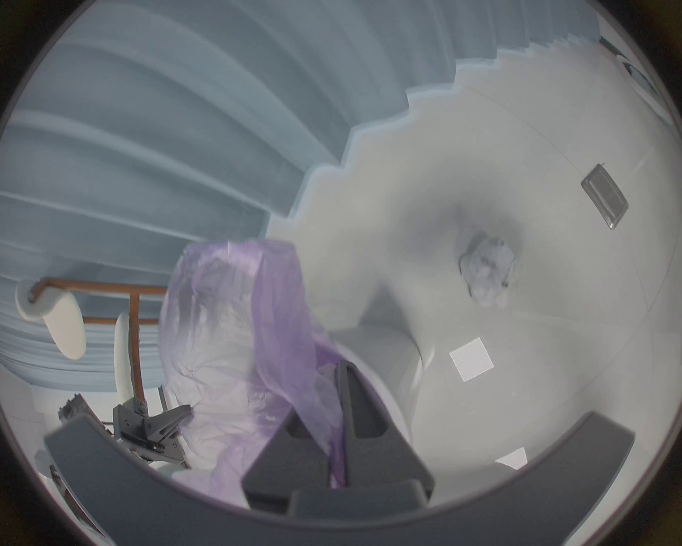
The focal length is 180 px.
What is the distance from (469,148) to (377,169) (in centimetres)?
22.9

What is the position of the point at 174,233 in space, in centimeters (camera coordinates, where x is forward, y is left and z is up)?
(38.7, 44.8, 10.8)

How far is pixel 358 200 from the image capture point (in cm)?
44.8

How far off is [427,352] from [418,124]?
21.48 inches

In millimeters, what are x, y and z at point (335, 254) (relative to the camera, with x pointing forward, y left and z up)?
(466, 10, 48)

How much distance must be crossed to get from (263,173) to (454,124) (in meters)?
0.501

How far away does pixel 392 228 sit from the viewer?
39.3 cm

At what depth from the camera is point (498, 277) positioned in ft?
0.718

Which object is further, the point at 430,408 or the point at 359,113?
the point at 359,113

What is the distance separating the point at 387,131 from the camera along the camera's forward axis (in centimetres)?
42.2

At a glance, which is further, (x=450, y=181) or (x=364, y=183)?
(x=364, y=183)

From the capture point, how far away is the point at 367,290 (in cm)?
40.7

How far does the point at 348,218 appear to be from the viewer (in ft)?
1.500

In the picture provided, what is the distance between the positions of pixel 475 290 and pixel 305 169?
548mm

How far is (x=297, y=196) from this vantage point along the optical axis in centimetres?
54.5

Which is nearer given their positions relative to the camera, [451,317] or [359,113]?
[451,317]

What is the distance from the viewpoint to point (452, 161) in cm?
32.9

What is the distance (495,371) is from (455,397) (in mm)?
91

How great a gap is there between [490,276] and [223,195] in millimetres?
673

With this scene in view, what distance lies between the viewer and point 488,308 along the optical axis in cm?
27.3

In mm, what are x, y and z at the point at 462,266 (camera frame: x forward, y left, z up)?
(292, -221, 12)
